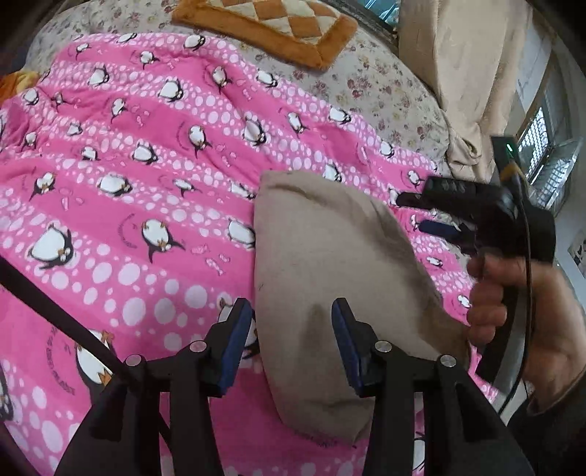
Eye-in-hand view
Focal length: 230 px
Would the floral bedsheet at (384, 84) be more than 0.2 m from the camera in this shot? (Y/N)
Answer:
Y.
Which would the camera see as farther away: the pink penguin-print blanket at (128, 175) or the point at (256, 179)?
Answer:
The point at (256, 179).
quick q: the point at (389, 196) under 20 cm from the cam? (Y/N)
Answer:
N.
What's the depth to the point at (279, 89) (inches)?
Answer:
Roughly 14.8 in.
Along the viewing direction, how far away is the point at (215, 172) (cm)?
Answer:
Roughly 37.3 cm.
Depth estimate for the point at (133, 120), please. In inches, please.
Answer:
Roughly 10.9 in.
